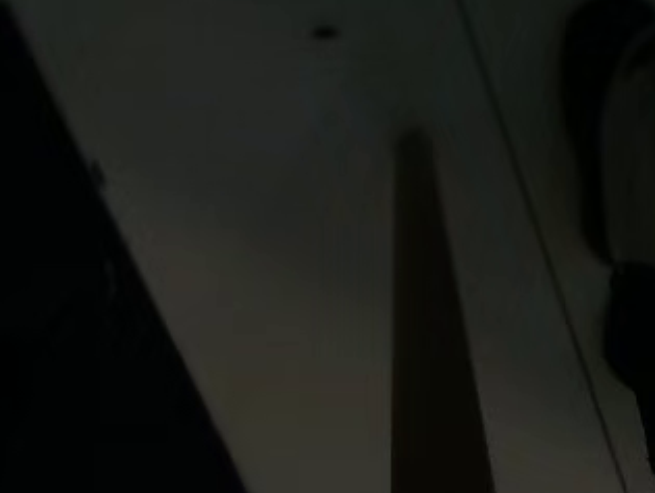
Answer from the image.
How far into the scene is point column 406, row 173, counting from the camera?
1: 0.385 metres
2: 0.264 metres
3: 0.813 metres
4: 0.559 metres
4: 0.559 metres
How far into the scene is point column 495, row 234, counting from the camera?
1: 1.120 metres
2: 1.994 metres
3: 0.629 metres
3: 0.629 metres
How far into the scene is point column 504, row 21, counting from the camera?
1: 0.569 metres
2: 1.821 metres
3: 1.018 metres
1: 0.569 metres
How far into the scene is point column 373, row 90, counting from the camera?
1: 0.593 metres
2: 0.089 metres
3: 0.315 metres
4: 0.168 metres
1: 0.593 metres
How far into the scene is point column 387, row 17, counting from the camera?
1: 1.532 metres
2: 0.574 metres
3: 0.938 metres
2: 0.574 metres
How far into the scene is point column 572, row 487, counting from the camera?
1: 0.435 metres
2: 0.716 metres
2: 0.716 metres
